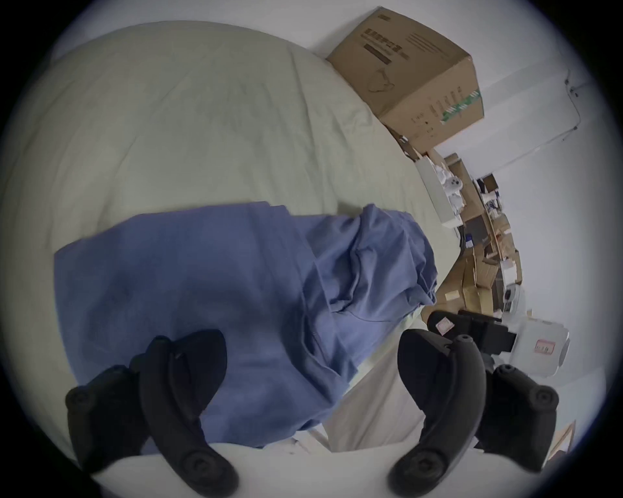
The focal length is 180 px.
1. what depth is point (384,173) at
36.6 cm.
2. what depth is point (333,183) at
23.9 cm.
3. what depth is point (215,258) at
12.4 cm.
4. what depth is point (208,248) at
12.3 cm.
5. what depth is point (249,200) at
15.9 cm.
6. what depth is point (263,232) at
15.2 cm.
